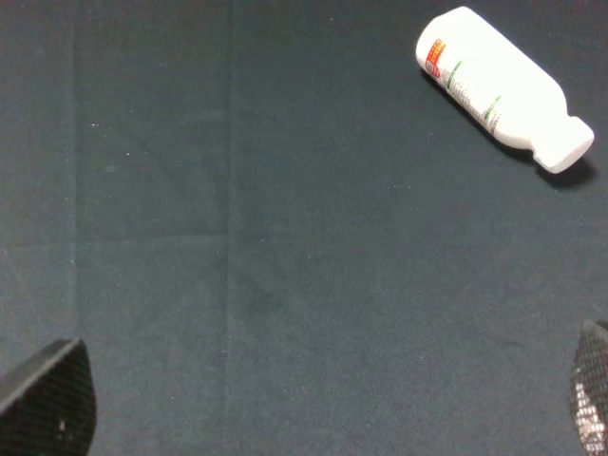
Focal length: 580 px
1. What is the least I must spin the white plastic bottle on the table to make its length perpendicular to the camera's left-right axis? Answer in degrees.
39°
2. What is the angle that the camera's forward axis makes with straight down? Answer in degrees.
31°
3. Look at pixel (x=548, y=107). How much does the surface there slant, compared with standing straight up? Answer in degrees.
70°
